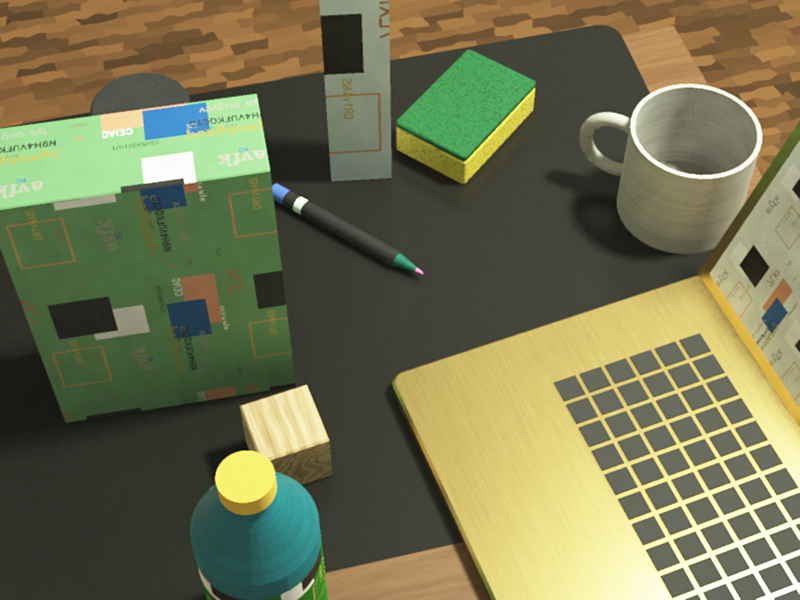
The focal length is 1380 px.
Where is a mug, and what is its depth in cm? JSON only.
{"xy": [684, 145], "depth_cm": 104.8}
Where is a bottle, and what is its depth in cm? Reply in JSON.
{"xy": [257, 535], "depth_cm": 71.2}
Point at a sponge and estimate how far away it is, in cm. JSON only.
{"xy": [465, 115], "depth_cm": 105.4}
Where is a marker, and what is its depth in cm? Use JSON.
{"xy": [342, 228], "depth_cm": 101.4}
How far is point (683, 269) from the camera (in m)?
1.004
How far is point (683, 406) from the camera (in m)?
0.918
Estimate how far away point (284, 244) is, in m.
1.020
